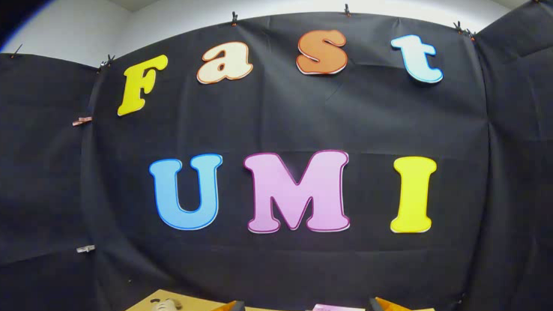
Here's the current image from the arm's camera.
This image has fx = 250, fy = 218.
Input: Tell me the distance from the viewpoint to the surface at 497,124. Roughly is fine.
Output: 0.69 m.
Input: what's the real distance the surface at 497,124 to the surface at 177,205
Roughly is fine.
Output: 1.35 m.
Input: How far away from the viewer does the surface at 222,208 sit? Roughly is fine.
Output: 0.87 m.
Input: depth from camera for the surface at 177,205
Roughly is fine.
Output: 0.91 m.
